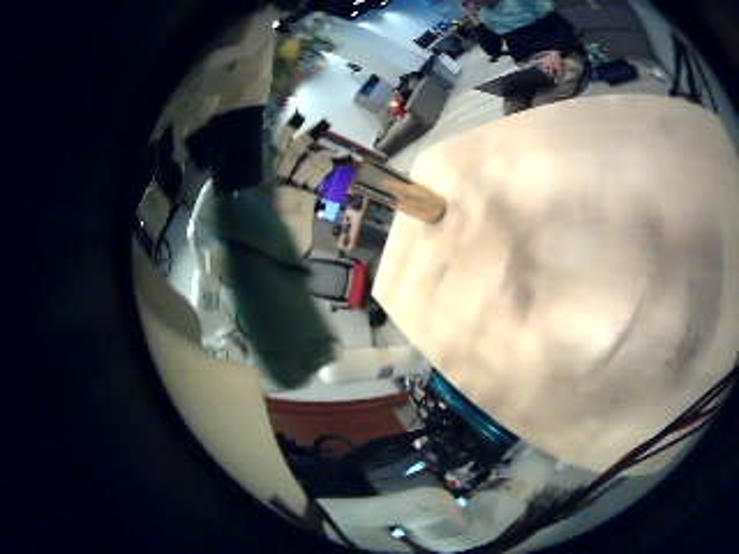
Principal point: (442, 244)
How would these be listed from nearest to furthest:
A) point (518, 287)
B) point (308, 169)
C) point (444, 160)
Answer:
point (308, 169) < point (518, 287) < point (444, 160)

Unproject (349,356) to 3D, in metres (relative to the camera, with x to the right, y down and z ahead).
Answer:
(-0.240, 0.288, 0.357)

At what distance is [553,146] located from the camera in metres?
0.327

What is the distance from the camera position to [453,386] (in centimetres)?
40.7

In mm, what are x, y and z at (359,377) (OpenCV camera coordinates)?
(-220, 346, 348)

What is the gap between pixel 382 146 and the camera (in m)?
3.313

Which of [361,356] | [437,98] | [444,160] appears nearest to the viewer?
[361,356]

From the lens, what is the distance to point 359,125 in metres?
3.112

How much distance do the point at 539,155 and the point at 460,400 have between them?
2.169 feet

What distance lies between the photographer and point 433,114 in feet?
7.923

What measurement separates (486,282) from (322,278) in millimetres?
1979

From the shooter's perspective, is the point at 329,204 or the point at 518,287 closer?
the point at 518,287

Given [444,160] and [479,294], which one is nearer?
[479,294]

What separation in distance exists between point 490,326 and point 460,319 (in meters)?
0.085

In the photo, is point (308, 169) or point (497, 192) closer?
point (308, 169)

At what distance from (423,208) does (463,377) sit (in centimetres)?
46.1

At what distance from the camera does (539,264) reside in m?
0.300

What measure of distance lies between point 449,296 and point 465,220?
0.693 ft

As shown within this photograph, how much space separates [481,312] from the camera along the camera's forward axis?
1.187 ft

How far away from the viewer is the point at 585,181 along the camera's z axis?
0.864 ft

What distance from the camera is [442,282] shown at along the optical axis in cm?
47.7

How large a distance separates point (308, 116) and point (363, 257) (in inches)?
121.65

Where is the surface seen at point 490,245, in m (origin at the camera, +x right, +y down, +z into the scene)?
(0.108, 0.005, 0.394)
